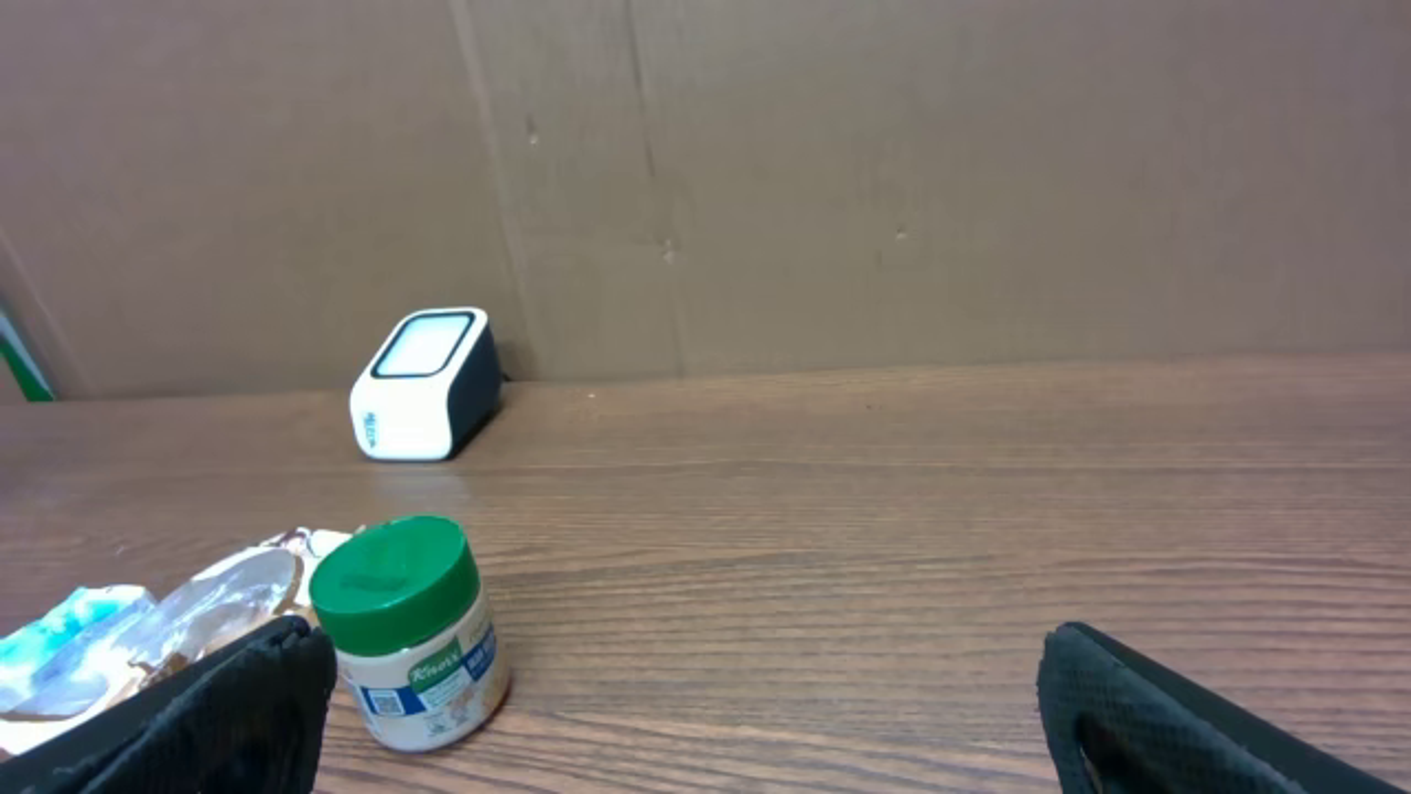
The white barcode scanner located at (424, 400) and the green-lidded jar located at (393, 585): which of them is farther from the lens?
The white barcode scanner.

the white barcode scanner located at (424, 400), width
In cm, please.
11.5 centimeters.

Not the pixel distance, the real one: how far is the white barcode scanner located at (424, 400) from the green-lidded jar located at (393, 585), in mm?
289 millimeters.

